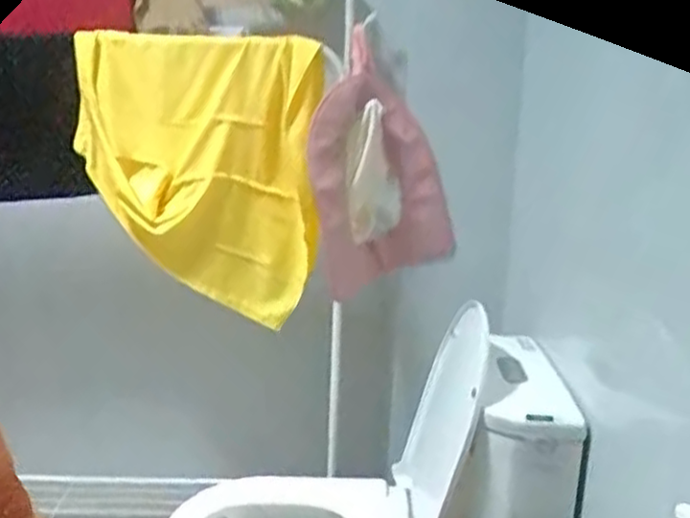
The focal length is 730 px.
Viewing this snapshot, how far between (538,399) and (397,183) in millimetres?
493

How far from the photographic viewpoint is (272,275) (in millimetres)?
1570

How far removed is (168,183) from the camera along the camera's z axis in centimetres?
147.9

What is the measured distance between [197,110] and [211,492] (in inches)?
31.50

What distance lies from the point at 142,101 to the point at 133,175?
0.149 metres

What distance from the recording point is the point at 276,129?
143.9 centimetres

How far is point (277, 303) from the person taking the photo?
1593 millimetres

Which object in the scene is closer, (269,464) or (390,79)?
(390,79)

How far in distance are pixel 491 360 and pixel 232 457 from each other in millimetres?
948

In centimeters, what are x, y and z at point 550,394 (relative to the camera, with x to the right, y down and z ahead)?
(35.4, 23.4, 125.9)

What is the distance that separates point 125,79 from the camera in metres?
1.460

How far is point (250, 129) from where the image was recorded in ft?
4.712

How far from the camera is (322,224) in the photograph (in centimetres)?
155.2

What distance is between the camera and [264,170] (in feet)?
4.834

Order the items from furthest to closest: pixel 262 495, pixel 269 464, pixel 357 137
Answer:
pixel 269 464, pixel 262 495, pixel 357 137

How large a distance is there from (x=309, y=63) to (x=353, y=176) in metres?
0.241

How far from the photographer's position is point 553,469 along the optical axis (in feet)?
3.596

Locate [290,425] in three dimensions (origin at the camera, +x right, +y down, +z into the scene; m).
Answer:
(-0.135, 0.416, 1.827)

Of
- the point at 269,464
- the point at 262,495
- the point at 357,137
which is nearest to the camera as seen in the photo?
the point at 357,137

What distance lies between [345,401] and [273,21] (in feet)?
2.773

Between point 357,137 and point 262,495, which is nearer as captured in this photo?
point 357,137

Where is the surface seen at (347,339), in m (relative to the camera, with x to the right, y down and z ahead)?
(0.005, 0.178, 1.623)
